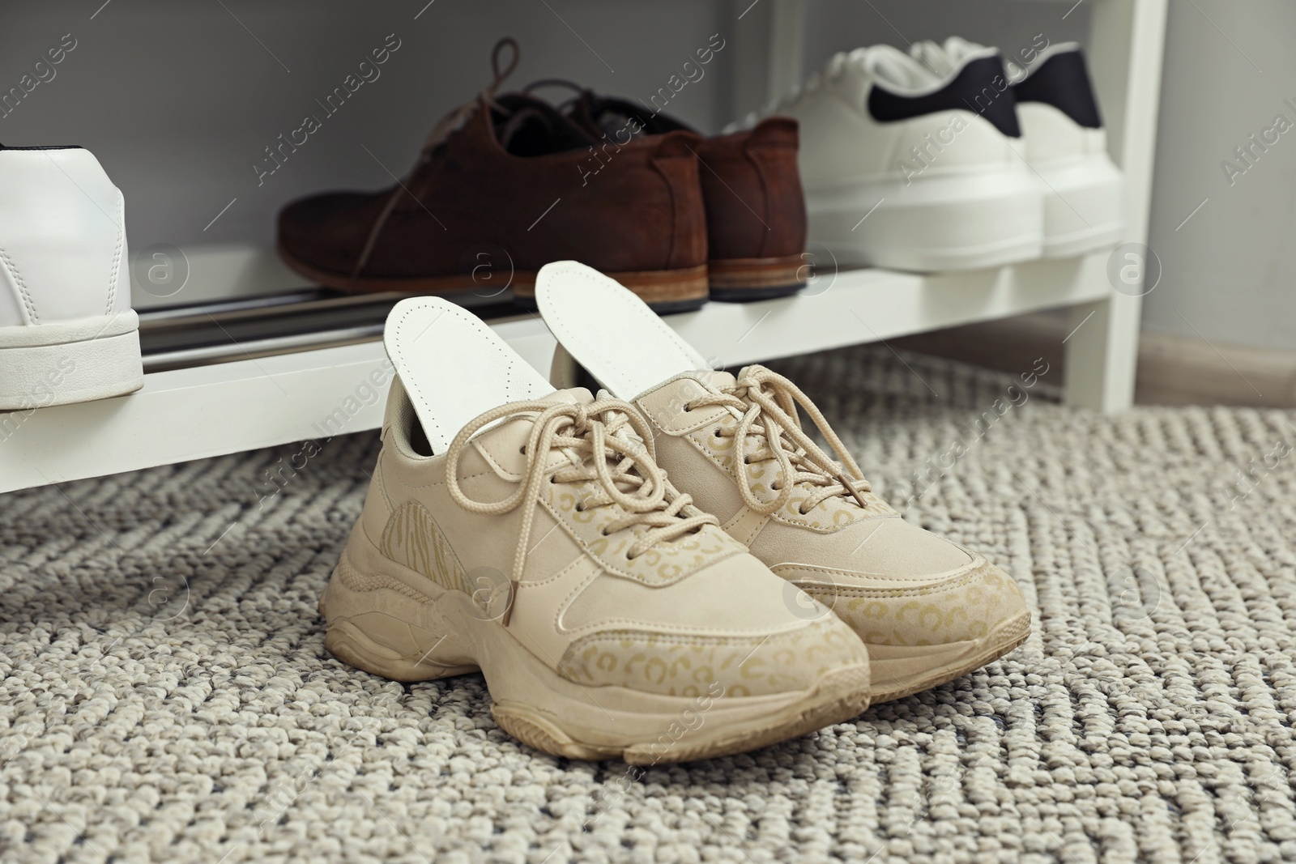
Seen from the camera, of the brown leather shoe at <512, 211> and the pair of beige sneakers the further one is the brown leather shoe.
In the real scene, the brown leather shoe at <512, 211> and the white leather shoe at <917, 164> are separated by 0.26 m, point to point.
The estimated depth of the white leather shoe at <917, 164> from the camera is 1.01 m.
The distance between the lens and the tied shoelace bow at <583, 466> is 0.67 m.
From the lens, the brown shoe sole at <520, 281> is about 0.92 m away.
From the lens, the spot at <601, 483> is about 0.66 m away.
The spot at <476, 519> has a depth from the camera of 0.68 m.
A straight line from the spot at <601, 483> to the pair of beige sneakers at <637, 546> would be 0.03 m long.
